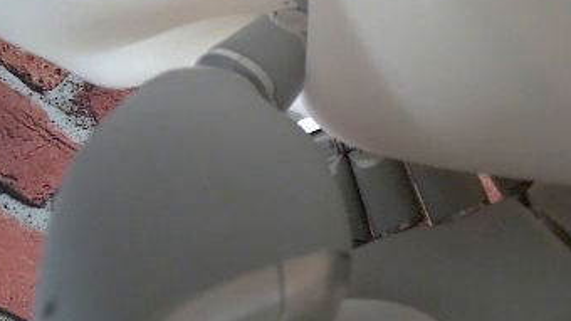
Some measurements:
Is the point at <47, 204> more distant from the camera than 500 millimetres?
No
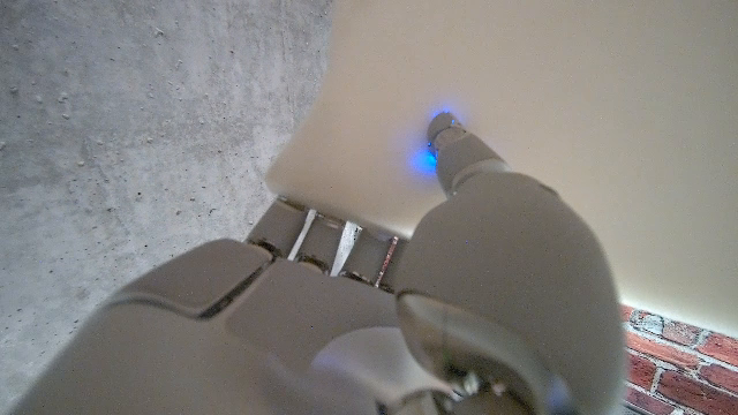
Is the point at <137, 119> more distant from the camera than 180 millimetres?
Yes
